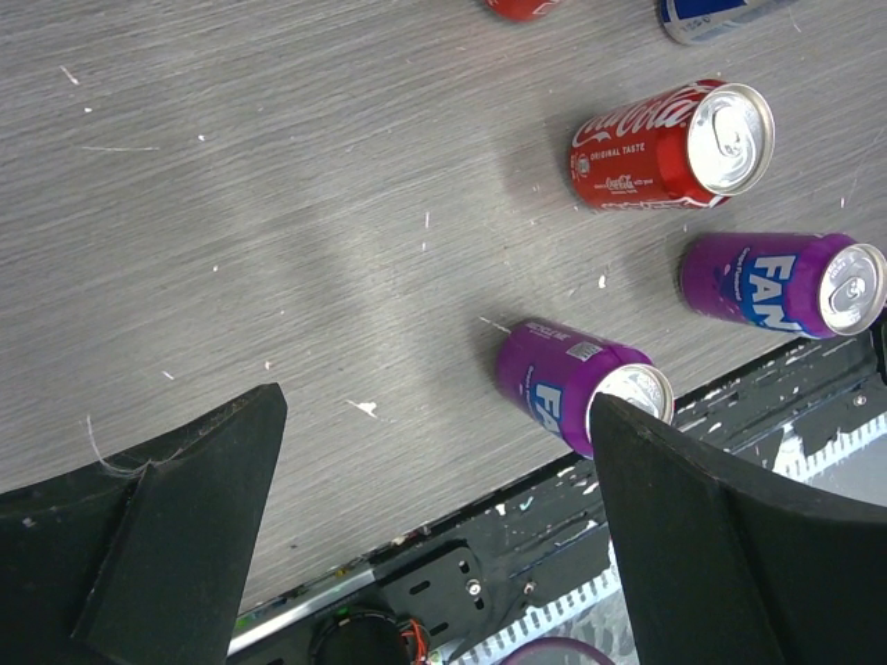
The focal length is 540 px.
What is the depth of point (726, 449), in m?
0.460
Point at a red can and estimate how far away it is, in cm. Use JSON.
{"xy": [690, 146], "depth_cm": 26.6}
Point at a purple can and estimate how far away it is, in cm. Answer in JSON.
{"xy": [552, 367], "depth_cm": 30.7}
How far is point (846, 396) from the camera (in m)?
0.488
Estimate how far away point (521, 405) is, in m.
0.346
